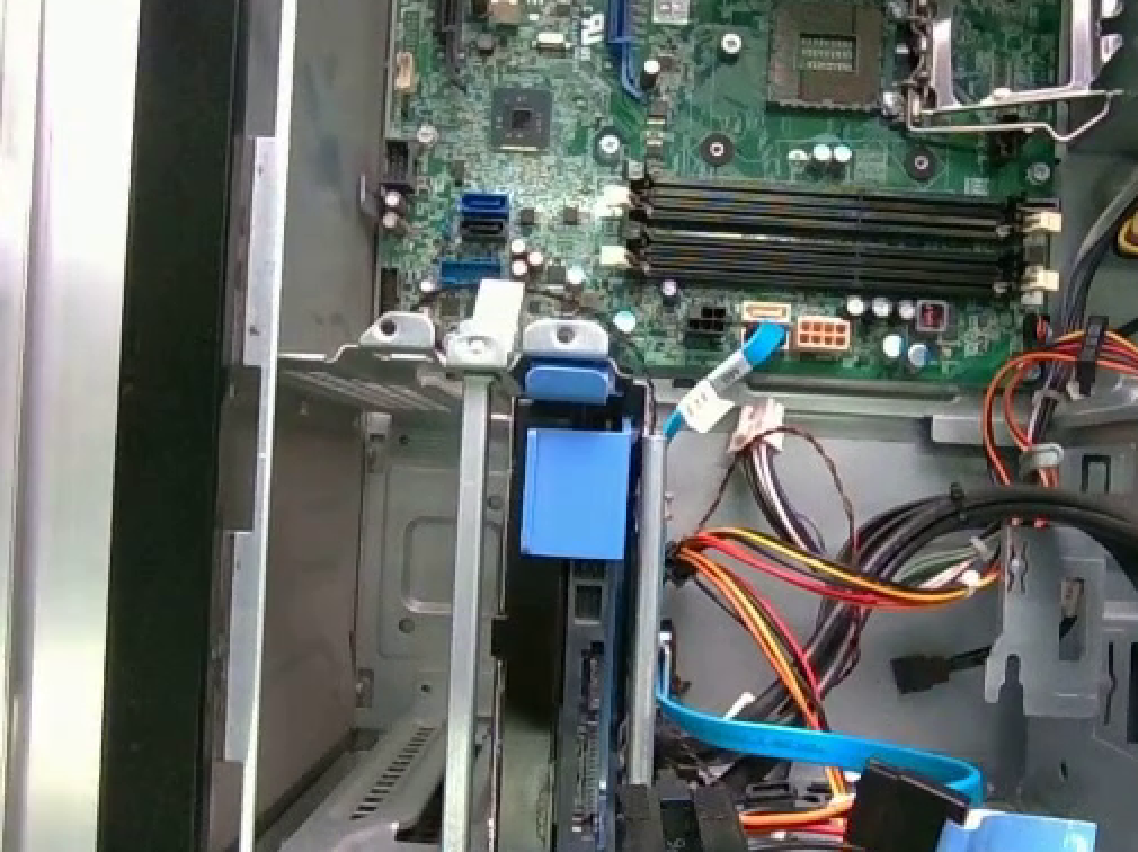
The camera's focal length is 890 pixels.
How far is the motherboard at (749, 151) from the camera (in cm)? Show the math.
True size ≈ 24.3 cm
Edges: (387, 144), (1054, 158)
Size in pixels = sqrt((1054 - 387)^2 + (158 - 144)^2) = 667 px
Distance = focal length * true size / size in pixels = 890 * 24.3 / 667 = 32.4 cm
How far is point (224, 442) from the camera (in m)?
0.169
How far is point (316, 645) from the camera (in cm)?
27.8
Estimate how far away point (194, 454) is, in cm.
16.5
